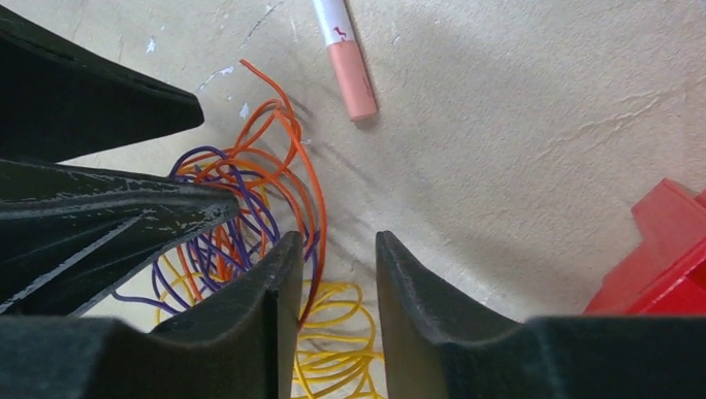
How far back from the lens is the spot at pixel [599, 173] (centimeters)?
About 15 centimeters.
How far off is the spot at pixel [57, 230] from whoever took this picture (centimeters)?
About 12 centimeters.
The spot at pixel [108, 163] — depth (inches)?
About 10 inches.
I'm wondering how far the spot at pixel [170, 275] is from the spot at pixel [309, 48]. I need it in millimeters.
About 151 millimeters.
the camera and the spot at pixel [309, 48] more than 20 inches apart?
No.
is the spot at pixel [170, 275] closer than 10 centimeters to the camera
No.
